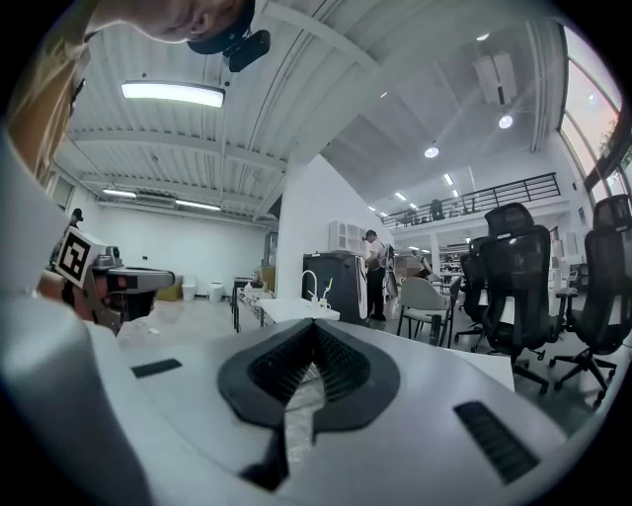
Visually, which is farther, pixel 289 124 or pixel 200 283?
pixel 200 283

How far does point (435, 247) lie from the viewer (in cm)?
460.9

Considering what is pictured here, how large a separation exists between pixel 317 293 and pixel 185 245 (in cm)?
466.7

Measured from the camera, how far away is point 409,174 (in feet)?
17.659

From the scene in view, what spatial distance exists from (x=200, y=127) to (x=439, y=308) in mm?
3435

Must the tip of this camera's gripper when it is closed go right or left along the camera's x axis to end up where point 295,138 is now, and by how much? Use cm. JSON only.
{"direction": "left", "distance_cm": 27.2}

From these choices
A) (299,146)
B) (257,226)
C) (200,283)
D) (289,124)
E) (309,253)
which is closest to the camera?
(289,124)

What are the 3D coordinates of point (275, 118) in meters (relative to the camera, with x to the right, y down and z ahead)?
(-0.498, -1.610, 1.462)

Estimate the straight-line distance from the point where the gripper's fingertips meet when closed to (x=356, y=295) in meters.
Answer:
1.663

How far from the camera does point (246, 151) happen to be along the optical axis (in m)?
1.961

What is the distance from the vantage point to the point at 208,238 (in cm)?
421.6

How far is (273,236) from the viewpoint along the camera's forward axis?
3.518m

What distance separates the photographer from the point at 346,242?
3160mm

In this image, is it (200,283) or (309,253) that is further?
(200,283)

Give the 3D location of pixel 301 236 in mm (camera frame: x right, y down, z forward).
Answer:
(-172, -148, 1864)

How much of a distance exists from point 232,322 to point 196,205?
2927 mm

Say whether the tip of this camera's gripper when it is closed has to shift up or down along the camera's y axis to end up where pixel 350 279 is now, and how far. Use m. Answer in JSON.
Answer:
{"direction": "down", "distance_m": 0.283}

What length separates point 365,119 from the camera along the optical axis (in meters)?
3.911

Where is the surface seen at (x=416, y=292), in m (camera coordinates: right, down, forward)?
(0.860, 0.372, 1.104)

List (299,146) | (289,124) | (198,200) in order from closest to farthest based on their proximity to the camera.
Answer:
(289,124), (299,146), (198,200)

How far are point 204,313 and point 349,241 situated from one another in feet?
11.914

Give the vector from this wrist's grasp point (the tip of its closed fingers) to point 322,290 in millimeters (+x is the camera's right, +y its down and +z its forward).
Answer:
(85, 404, 1494)

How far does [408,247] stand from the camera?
6285mm

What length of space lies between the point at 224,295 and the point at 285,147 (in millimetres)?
4595

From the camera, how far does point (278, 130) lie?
5.492 ft

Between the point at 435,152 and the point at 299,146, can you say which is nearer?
the point at 299,146

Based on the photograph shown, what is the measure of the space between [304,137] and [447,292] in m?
7.132
